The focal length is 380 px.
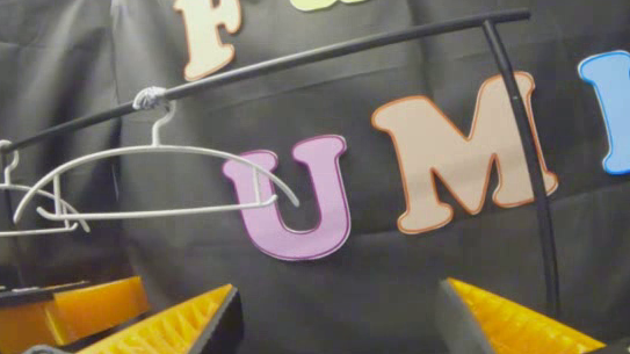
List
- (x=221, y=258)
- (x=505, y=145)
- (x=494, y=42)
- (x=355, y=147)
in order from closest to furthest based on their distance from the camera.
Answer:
(x=494, y=42) < (x=505, y=145) < (x=355, y=147) < (x=221, y=258)

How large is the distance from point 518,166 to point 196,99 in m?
0.780

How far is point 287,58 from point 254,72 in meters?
0.046

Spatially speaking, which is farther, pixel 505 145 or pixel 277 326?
pixel 277 326

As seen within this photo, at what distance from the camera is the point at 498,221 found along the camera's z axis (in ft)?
2.212

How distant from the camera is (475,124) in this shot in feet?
2.210

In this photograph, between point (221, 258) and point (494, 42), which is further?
point (221, 258)

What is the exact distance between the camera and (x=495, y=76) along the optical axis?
0.665m

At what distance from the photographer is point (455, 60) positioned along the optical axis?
0.695 m

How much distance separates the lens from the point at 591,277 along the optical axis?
0.598 meters

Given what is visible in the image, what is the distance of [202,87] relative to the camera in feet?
1.513

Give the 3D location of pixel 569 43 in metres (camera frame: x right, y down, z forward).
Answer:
(0.558, -0.316, 0.622)

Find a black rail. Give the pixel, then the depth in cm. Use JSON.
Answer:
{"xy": [310, 57], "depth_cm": 43.5}

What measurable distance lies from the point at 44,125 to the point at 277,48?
2.109 feet

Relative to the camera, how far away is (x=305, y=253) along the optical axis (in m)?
0.793

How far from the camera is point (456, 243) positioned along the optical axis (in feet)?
2.299

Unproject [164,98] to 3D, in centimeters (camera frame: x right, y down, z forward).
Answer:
(-20.7, -11.6, 46.4)

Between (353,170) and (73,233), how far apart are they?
70.5 centimetres
